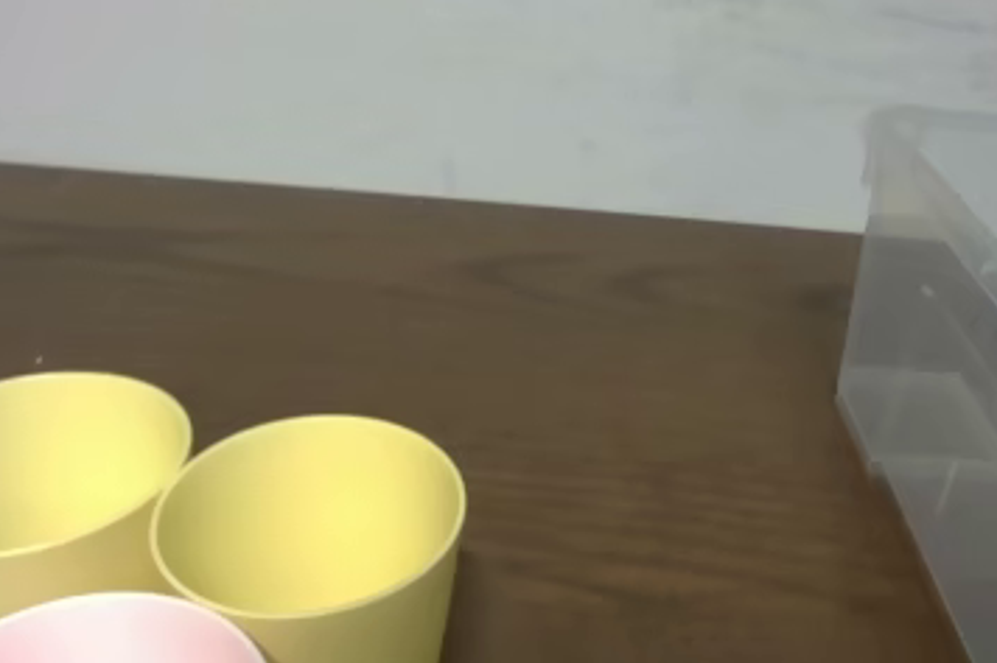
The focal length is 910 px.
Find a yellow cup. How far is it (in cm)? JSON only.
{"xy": [312, 513], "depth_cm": 27.4}
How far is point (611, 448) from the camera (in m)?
0.404
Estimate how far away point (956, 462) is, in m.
0.320
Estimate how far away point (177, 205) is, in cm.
55.1
